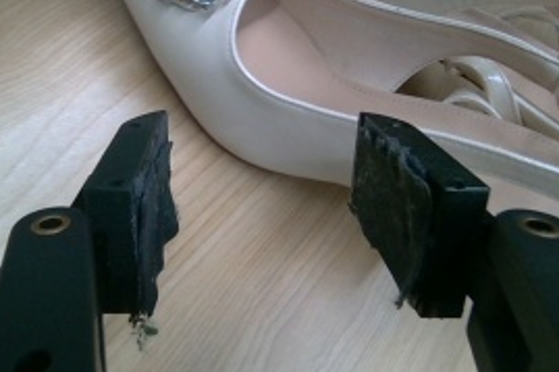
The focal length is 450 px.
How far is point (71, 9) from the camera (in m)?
0.182
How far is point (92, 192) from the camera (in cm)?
7.4
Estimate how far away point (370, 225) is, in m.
0.097
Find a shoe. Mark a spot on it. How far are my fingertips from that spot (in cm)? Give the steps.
Where the fingertips would meet: at (258, 149), depth ≈ 11.2 cm
Shoe: at (296, 57), depth ≈ 20.4 cm
Forward = object depth − fingertip depth = 20.4 − 11.2 = 9.2 cm
Right of the fingertips ≈ 2.5 cm
Down from the fingertips ≈ -4.0 cm
Total distance = √(forward² + right² + down²) = √(9.2² + 2.5² + (-4.0)²) = 10.3 cm
